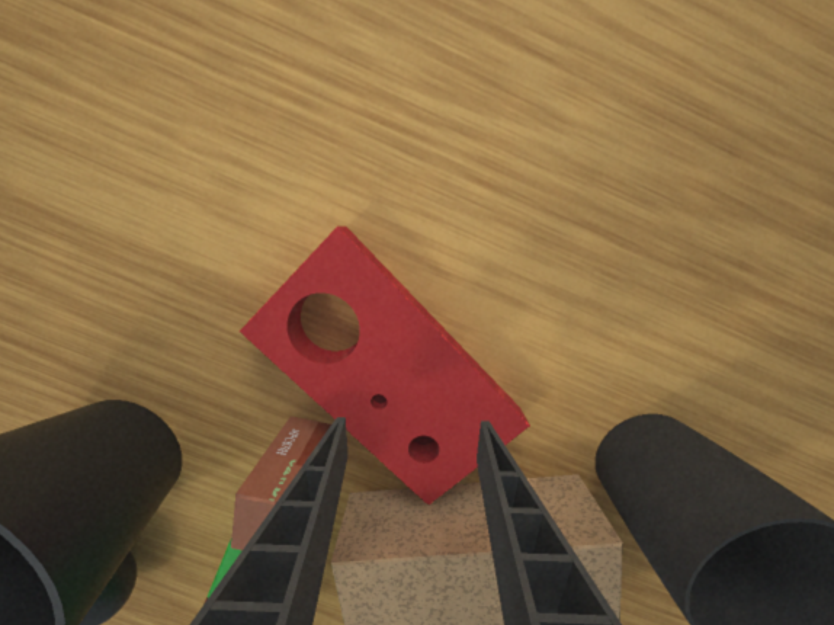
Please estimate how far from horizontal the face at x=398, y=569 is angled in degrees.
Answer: 1
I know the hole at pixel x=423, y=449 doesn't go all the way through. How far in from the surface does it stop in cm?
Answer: 1.6
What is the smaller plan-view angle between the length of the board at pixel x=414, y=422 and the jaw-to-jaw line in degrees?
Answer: 45
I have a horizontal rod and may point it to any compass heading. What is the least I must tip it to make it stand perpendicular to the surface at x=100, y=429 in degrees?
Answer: 9
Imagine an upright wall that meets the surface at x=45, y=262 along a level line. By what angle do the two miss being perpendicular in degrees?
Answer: 0
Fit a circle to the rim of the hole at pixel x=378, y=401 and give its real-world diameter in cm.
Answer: 0.7
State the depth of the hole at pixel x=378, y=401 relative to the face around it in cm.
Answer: 0.6
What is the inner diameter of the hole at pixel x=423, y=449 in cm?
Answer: 1.4
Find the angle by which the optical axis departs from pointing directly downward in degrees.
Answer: 11
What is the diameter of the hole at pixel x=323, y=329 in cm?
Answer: 2.9
